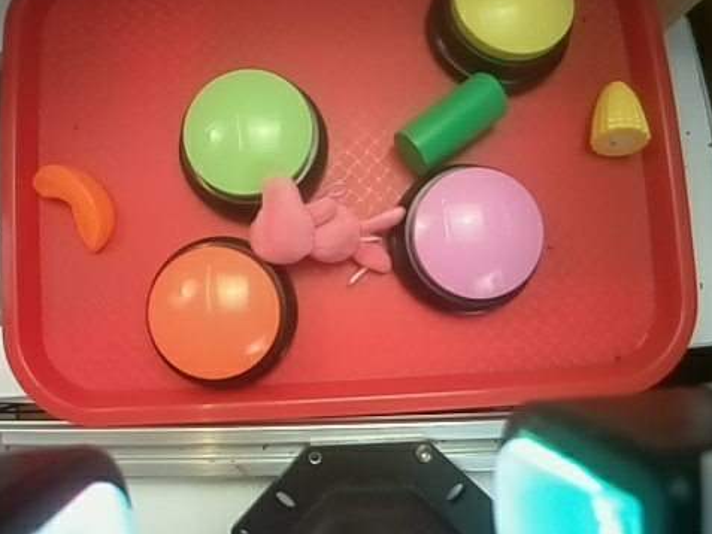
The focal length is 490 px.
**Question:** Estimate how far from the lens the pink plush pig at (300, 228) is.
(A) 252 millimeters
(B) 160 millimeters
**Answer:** A

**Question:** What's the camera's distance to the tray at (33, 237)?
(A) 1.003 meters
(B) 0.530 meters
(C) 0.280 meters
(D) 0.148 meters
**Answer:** C

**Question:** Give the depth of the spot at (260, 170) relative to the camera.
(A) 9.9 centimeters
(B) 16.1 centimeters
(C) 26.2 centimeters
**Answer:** C

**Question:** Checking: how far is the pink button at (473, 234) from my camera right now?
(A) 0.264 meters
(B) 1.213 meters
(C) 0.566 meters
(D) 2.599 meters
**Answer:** A

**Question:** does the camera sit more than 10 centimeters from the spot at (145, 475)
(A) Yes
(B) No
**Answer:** A

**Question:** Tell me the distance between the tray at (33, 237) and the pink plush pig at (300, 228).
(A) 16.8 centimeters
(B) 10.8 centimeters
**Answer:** A

